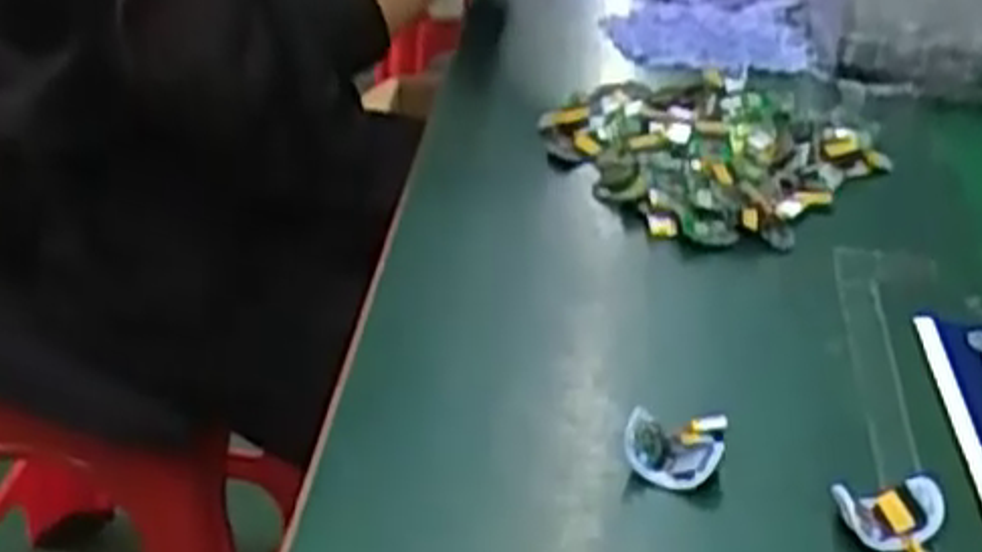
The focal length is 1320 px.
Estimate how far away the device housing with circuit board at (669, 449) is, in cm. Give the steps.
Opposite edges: (622, 447), (726, 447)
True size ≈ 4.6 cm
Size in the image = 726 - 622 = 104 px
Distance = focal length × true size / size in the image = 1320 × 4.6 / 104 = 58.4 cm
